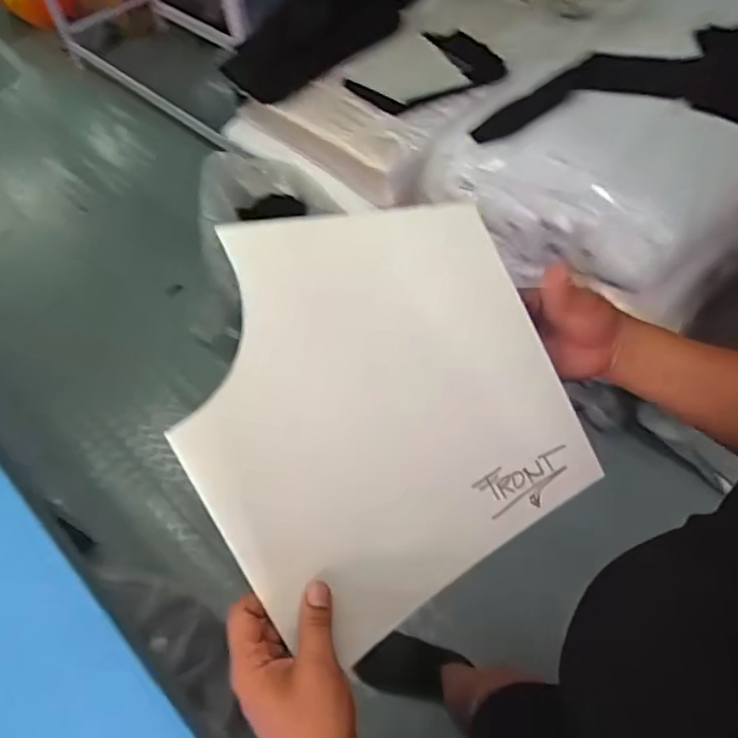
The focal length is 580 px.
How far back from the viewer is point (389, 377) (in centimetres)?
47.5

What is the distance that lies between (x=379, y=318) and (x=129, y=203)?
69.74 inches

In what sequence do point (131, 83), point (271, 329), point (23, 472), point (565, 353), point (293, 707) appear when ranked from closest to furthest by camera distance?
point (293, 707)
point (271, 329)
point (565, 353)
point (23, 472)
point (131, 83)

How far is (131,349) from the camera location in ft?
5.92

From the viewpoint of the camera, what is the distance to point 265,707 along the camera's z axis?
361 millimetres

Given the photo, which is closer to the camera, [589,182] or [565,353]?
[565,353]

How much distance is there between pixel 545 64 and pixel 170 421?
1359 mm

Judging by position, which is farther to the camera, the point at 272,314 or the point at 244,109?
the point at 244,109

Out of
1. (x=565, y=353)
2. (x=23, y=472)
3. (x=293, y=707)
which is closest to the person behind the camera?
(x=293, y=707)

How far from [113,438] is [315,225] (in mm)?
1425

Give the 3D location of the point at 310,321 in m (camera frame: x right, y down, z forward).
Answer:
(-0.045, -0.036, 0.449)

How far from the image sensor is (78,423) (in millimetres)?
1668

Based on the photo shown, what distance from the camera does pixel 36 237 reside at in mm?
1874

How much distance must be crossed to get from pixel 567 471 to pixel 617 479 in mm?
1163

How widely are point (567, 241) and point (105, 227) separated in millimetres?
1493

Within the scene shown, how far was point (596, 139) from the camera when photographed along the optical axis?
3.600 ft

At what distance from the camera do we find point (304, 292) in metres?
0.44

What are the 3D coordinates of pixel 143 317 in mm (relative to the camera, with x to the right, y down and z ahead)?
(-721, -164, 1863)

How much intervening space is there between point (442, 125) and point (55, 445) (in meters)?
1.34

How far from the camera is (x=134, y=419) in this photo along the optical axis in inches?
67.54

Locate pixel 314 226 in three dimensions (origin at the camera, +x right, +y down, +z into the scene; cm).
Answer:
(-4.1, -10.8, 44.0)

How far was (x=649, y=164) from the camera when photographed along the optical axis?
1.07 metres

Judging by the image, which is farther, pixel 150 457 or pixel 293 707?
pixel 150 457
